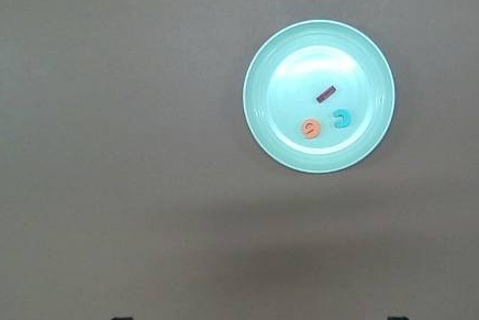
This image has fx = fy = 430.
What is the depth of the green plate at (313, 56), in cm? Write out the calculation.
Actual span ≈ 19.7 cm
Opposite edges: (318, 20), (318, 172)
Span in the image = 172 - 20 = 152 px
Depth = focal length * actual span / span in the image = 430 * 19.7 / 152 = 55.7 cm
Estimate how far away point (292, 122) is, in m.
0.576
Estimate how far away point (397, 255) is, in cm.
60.7
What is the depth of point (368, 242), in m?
0.606
